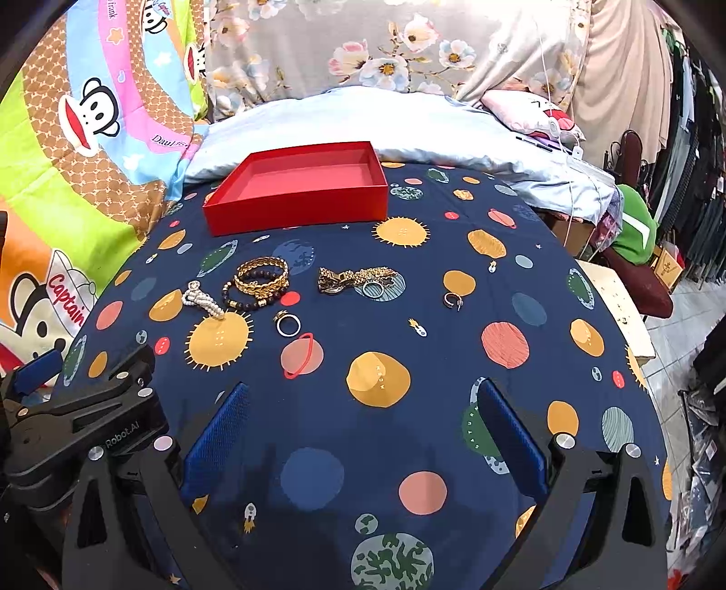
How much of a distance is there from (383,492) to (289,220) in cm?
31.2

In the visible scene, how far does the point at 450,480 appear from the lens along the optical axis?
151 mm

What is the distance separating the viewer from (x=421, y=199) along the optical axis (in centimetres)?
40.0

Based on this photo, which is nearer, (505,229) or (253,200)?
(253,200)

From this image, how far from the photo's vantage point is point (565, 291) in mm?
268

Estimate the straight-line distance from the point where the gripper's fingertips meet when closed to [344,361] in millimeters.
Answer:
88

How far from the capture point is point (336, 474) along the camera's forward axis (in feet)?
0.512

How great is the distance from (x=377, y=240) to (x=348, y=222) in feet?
0.175

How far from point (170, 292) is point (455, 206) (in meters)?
0.401

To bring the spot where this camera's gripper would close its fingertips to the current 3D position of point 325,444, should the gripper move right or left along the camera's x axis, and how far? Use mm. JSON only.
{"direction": "left", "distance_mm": 27}

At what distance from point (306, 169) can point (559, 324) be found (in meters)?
0.494

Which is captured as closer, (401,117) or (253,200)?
(253,200)

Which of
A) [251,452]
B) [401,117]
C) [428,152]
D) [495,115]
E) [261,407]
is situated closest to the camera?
[251,452]

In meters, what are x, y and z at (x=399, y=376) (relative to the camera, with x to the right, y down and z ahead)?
(0.027, 0.053, 0.206)

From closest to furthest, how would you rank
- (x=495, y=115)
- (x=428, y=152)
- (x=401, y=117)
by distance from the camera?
(x=428, y=152)
(x=401, y=117)
(x=495, y=115)

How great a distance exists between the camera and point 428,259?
0.981 ft

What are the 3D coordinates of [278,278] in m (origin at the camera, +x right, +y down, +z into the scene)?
(-0.084, -0.026, 0.267)

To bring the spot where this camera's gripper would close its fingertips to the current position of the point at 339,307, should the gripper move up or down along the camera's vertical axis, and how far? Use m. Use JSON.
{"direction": "up", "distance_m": 0.035}

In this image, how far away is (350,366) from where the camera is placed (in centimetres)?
21.2

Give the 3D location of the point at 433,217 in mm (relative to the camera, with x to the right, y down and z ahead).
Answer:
(93, -119, 361)

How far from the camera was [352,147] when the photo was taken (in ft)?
1.580

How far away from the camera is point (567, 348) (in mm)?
215

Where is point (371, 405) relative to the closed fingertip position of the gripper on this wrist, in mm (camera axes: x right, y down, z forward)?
(4, 34, 61)

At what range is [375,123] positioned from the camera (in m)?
0.674

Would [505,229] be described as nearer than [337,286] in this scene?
No

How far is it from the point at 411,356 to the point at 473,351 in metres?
0.053

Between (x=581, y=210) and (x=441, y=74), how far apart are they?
907mm
